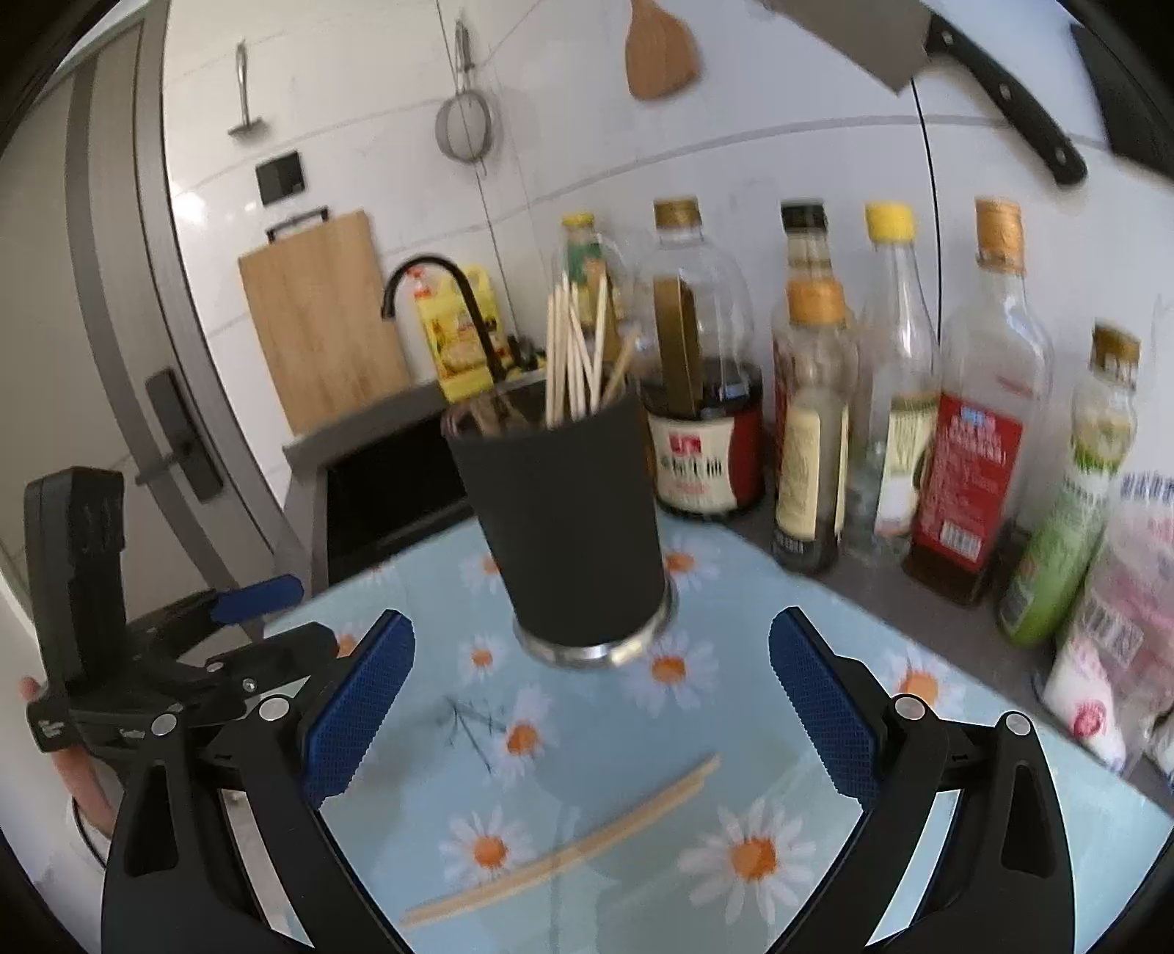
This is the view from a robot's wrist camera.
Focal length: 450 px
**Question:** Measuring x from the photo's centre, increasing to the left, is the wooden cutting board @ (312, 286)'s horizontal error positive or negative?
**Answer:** positive

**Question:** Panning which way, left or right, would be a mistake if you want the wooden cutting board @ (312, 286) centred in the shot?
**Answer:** right

